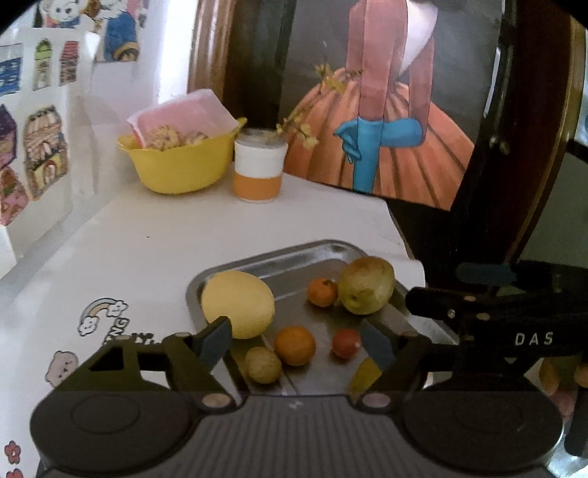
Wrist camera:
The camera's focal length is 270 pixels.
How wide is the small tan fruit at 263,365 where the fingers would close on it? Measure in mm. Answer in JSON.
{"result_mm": 27}
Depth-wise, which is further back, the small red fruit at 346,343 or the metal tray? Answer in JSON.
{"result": "metal tray"}
